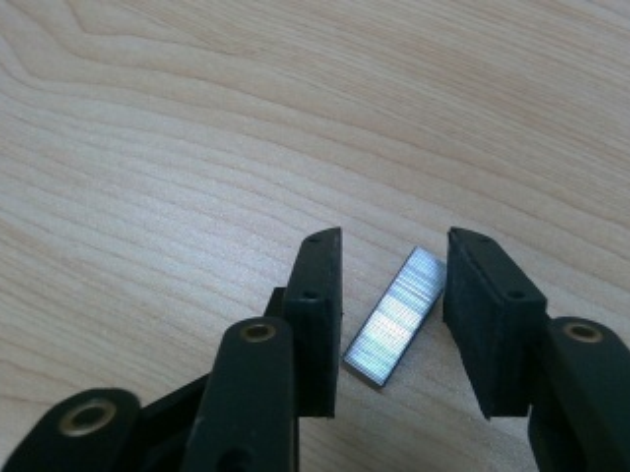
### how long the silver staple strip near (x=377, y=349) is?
~35mm.

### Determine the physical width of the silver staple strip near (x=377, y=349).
~11mm.

